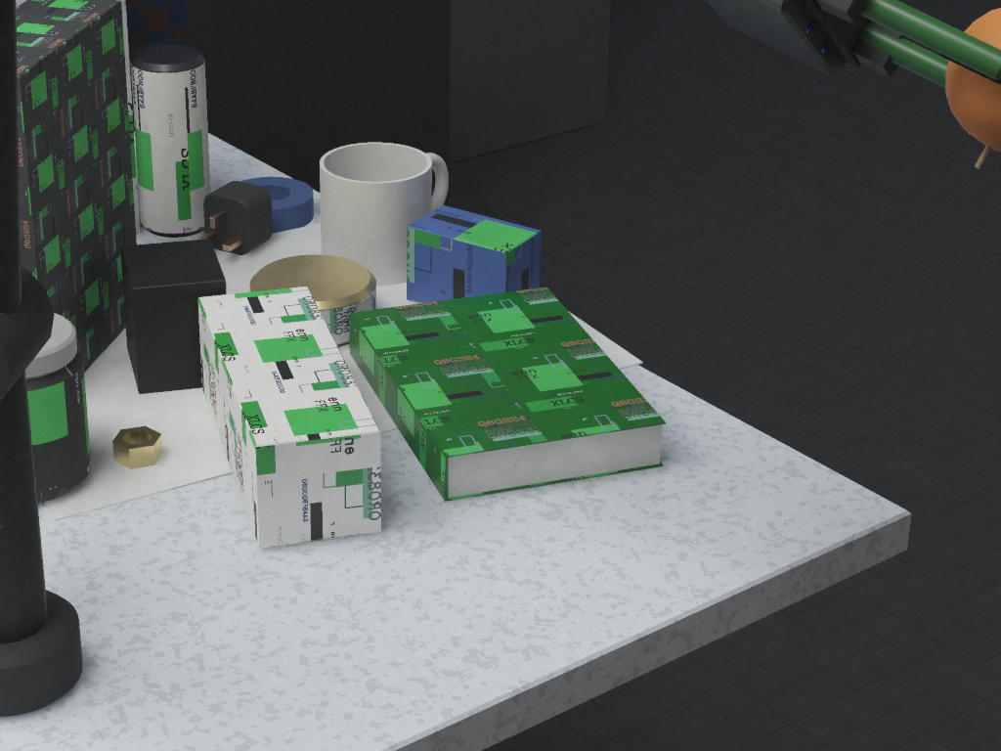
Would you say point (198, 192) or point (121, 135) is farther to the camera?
point (198, 192)

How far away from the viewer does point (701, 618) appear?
1.15m

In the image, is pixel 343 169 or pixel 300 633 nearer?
pixel 300 633

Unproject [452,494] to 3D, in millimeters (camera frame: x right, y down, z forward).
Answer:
(-28, 69, 1235)

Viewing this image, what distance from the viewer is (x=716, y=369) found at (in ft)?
9.94

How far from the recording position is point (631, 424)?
4.128 feet

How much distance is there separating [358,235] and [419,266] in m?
0.05

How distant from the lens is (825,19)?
865 millimetres

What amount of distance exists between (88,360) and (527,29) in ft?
8.01

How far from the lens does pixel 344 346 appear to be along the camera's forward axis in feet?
4.63

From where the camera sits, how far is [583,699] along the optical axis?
1106 mm

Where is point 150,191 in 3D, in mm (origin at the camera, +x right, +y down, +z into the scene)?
(-257, -135, 1555)

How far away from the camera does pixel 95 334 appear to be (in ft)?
4.52

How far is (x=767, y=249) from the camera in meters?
3.42

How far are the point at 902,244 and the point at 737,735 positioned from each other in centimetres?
138.7

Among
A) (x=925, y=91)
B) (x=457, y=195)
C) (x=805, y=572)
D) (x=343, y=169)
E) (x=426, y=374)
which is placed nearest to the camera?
(x=805, y=572)

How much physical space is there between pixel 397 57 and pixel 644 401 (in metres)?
1.58
